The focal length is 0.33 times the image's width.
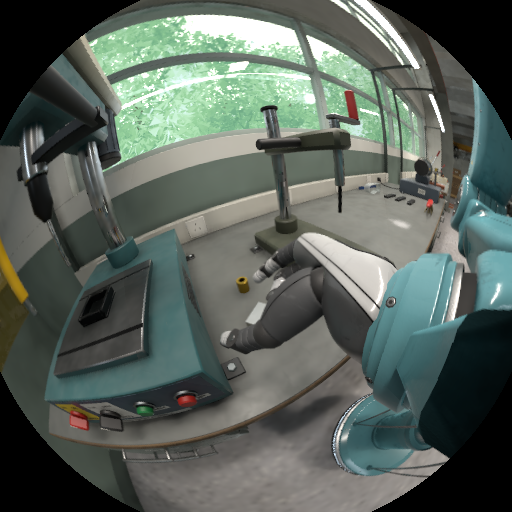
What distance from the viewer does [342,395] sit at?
25.84 inches

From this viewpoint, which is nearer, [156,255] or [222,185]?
[156,255]

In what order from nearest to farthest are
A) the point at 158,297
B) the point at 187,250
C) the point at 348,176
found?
the point at 158,297
the point at 187,250
the point at 348,176

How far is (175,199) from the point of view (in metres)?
0.63

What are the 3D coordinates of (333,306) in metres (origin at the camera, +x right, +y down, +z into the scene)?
(0.033, 0.021, 0.064)

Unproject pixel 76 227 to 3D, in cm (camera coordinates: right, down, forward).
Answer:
(-78.4, -12.4, 43.0)

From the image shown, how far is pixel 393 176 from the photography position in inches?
55.28

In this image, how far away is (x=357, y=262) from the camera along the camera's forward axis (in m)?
0.06

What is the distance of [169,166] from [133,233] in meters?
0.32

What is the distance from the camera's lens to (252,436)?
546mm

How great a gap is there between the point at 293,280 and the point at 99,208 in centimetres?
47.5

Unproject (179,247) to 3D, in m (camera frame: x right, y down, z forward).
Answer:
(-0.225, -0.025, 0.463)

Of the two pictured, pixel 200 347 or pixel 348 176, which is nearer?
pixel 200 347

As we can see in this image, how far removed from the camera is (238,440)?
52.7cm

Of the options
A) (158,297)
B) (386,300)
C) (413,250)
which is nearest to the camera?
(386,300)

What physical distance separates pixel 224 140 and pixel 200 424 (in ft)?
2.88

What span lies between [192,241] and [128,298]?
486mm

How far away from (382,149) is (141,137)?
3771 millimetres

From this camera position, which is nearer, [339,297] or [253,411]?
[339,297]

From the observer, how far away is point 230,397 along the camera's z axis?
0.18 m

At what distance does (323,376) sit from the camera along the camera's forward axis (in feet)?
0.62

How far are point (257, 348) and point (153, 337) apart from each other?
0.479 ft

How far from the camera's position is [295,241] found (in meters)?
0.14
